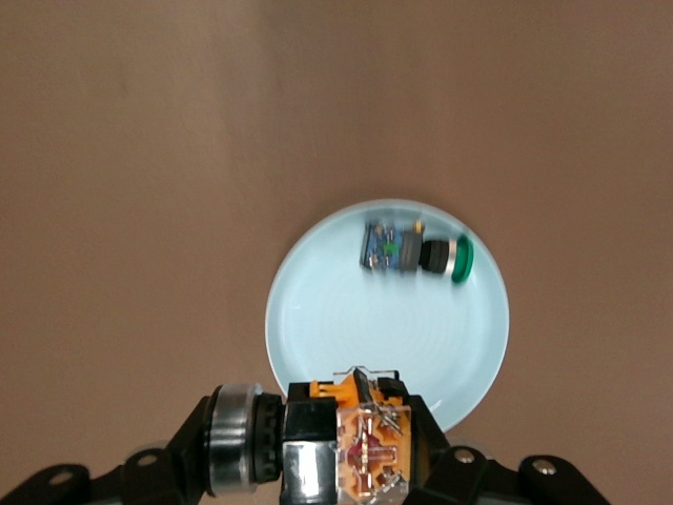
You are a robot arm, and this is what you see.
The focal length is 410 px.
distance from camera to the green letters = not in the image
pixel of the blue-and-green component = (x=415, y=251)
